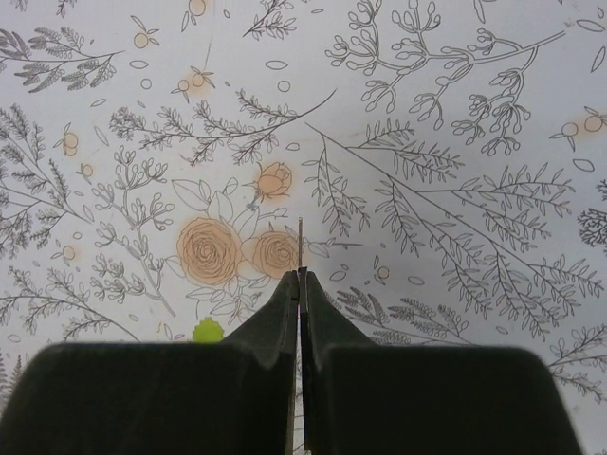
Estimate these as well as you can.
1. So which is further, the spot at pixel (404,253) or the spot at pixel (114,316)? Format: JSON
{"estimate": "spot at pixel (114,316)"}
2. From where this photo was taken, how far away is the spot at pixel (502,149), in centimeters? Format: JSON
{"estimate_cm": 16.9}
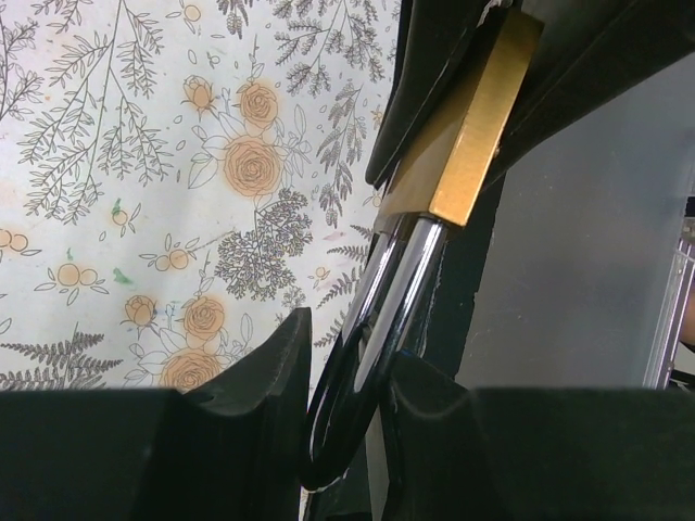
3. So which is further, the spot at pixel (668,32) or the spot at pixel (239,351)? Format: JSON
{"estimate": "spot at pixel (239,351)"}
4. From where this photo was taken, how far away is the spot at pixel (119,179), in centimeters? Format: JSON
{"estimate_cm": 24.9}
